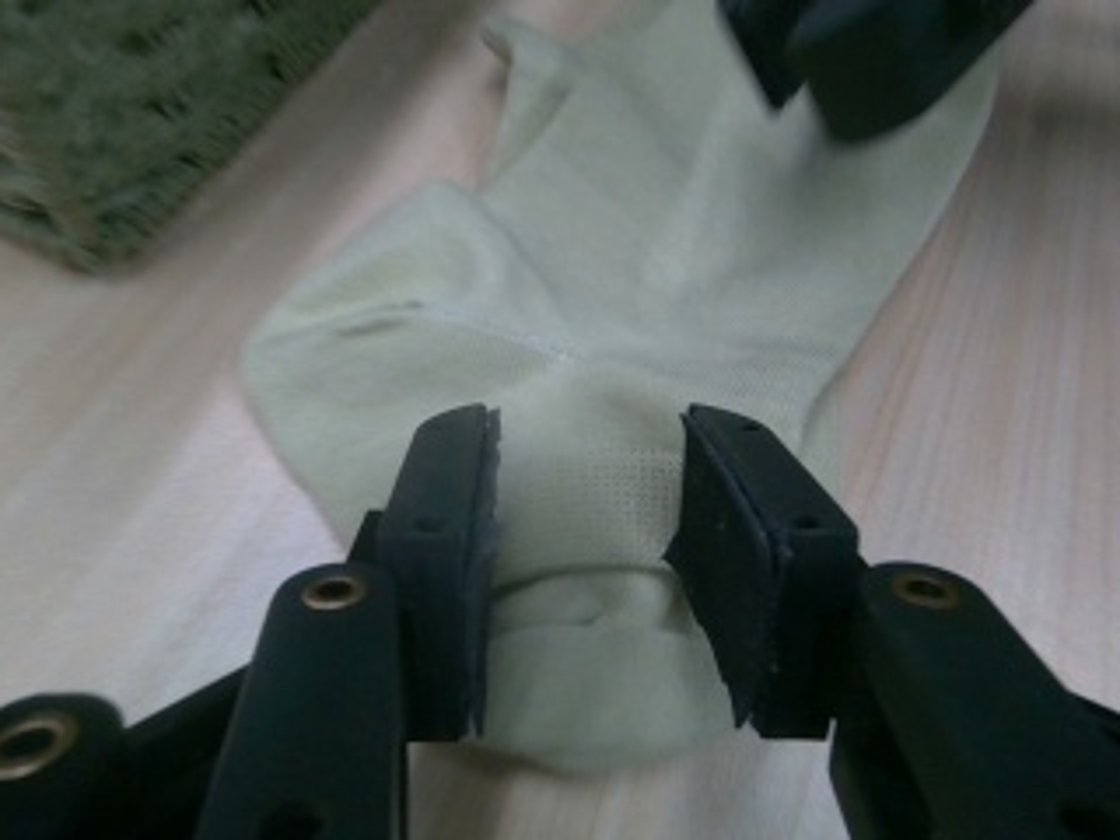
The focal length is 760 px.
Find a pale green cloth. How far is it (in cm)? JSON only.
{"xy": [659, 271], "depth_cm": 15.1}
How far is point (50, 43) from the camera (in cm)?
10.6
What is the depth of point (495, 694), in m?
0.094
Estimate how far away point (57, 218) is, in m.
0.124
